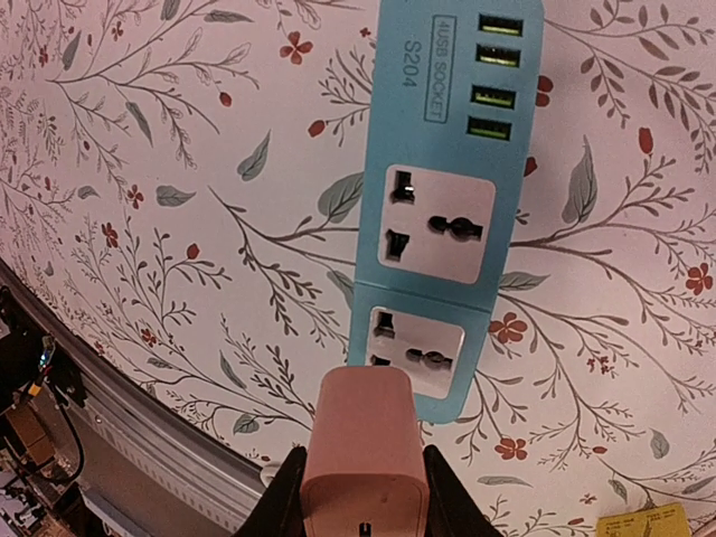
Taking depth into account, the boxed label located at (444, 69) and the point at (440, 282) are 7 centimeters apart.
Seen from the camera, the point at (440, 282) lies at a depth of 12 centimeters.
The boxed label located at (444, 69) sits 10 centimeters from the camera.
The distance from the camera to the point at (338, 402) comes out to 9 centimeters.
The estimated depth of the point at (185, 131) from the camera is 17 centimeters.
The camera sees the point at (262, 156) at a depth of 16 centimeters.
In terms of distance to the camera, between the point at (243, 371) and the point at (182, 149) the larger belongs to the point at (243, 371).
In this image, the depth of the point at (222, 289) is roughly 20 centimeters.
